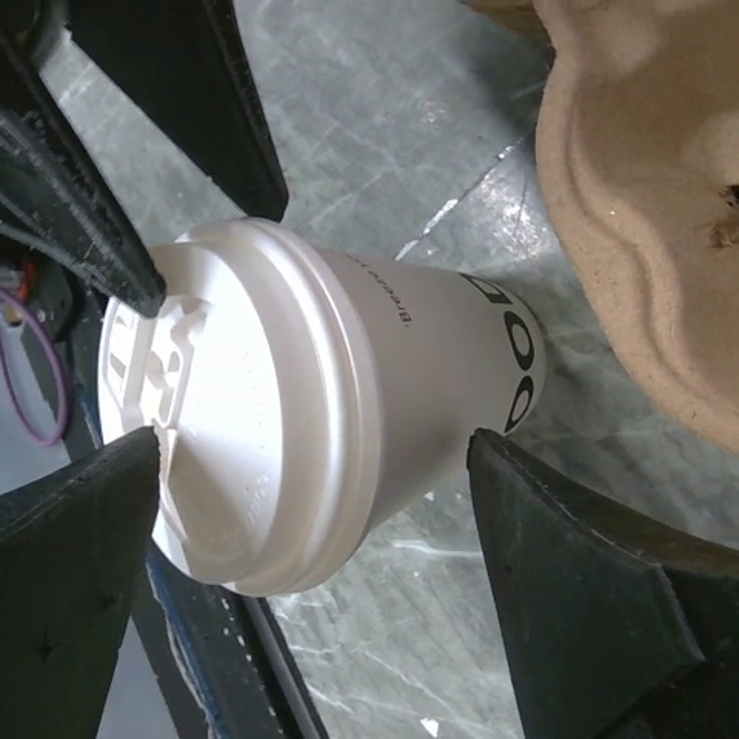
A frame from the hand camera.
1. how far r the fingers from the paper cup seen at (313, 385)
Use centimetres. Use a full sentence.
The paper cup seen at (313, 385) is located 3.7 cm from the end effector's fingertips.
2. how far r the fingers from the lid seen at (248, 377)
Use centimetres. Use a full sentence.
The lid seen at (248, 377) is located 3.7 cm from the end effector's fingertips.
